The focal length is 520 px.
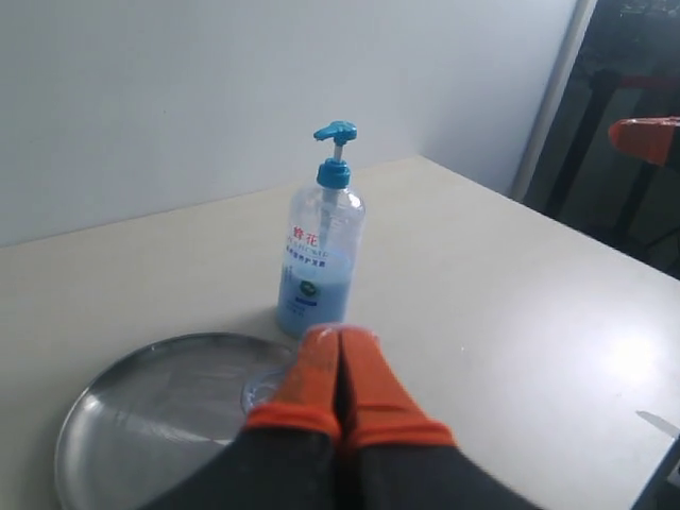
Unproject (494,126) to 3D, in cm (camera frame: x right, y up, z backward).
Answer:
(40.8, 27.3, -137.1)

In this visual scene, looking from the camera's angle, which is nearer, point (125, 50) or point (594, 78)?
point (125, 50)

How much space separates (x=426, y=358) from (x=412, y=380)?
0.044 meters

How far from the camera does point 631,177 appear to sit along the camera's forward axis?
2207 millimetres

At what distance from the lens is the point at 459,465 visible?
70 mm

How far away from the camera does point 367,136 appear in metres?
1.053

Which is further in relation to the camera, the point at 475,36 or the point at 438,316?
the point at 475,36

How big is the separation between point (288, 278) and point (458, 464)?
0.525 metres

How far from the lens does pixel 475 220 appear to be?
3.133 ft

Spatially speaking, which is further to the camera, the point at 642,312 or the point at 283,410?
the point at 642,312

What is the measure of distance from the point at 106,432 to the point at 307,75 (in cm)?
61.9

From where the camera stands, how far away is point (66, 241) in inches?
28.41

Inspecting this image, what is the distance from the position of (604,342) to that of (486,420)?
246mm

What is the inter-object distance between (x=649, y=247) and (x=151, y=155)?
2133 mm

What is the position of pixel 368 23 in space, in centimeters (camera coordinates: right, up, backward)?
(5.2, 35.9, -90.9)

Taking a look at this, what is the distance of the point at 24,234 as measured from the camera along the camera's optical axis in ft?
2.290

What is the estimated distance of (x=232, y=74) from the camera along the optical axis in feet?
2.569

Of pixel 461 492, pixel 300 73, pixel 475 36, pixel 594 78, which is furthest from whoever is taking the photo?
pixel 594 78

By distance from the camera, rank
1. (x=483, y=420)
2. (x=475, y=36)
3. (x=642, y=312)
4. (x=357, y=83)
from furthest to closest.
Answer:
(x=475, y=36) → (x=357, y=83) → (x=642, y=312) → (x=483, y=420)

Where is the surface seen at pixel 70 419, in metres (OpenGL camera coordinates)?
(-0.237, -0.166, -0.469)

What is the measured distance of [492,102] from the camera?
130.4 cm

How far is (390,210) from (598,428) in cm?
48.9

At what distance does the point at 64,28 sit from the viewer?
0.610m
